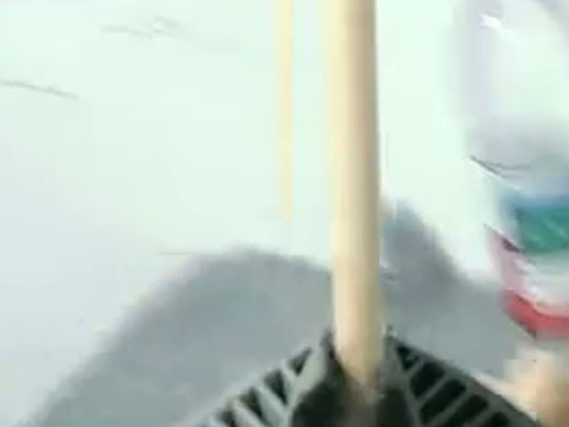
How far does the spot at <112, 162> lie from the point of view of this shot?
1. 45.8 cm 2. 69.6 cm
2
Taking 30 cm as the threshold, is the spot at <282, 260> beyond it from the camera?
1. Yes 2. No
1
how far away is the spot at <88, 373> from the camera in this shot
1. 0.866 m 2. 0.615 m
2
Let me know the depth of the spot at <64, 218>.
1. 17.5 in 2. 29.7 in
2
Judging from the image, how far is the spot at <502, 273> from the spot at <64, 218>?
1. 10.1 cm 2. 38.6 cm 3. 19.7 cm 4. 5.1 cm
2
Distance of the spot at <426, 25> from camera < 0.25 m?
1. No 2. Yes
1
